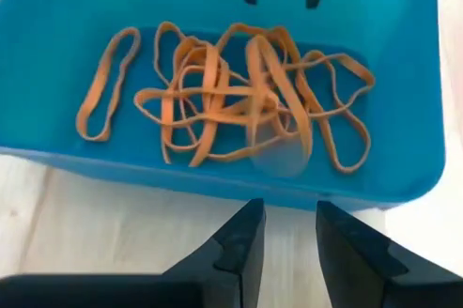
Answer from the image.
1. In gripper terms, how much left/right and up/down until the tool tip points at the blue plastic basket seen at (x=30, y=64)? In cm, please. Reply in plain English.
Just 12.5 cm to the left and 4.7 cm up.
2. Tell me the along-axis distance from the gripper's tips to the blue plastic basket. In cm, please. Reply in plain English.
5.9 cm from the fingertips.
